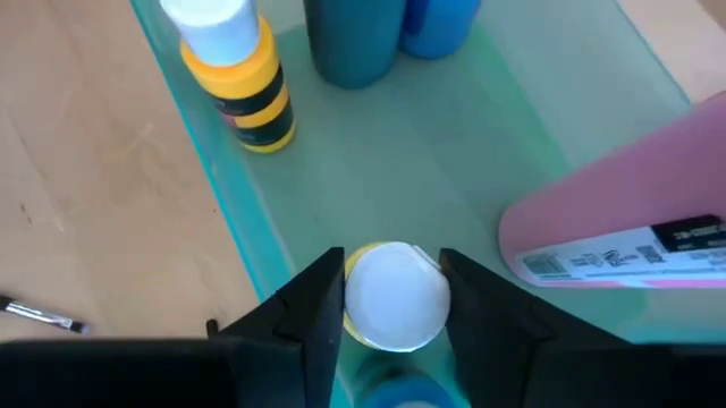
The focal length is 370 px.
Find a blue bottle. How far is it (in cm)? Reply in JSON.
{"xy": [354, 26], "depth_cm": 16.4}
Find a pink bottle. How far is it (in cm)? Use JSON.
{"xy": [621, 227], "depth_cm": 10.8}
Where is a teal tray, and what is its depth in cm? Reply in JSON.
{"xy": [420, 151], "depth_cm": 20.6}
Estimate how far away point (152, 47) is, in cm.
21.4
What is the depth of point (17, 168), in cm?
19.5
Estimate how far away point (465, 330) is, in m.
0.09
